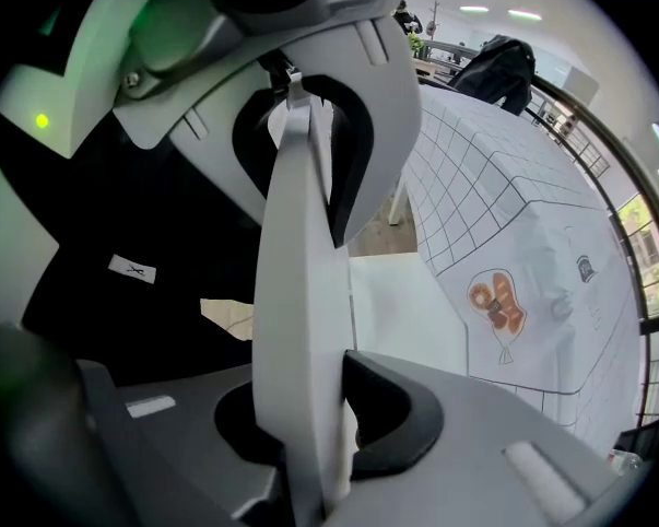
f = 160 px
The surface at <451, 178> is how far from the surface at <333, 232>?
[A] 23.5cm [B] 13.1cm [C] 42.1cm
C
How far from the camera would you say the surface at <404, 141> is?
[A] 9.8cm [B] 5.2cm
B
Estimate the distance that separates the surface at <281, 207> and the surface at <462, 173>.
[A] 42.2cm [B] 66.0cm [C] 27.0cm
A
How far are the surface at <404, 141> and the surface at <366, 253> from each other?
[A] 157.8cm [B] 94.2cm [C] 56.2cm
B
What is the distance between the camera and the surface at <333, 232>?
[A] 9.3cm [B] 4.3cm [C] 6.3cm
A
